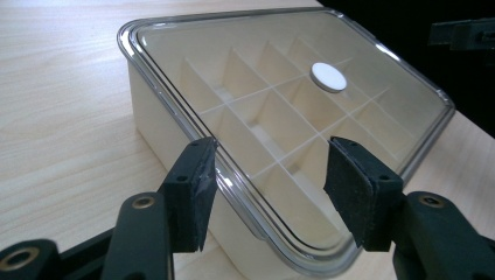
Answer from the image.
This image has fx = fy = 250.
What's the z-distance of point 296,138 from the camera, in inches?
The camera sees point 296,138 at a depth of 9 inches.

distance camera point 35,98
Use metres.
Point 35,98 sits 0.21 metres from the camera.

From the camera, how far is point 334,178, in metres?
Point 334,178 has a depth from the camera of 0.09 metres.

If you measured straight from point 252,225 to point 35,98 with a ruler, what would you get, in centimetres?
The 3D distance between point 252,225 and point 35,98 comes to 21 centimetres.

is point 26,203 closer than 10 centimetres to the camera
nope

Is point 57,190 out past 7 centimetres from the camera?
yep

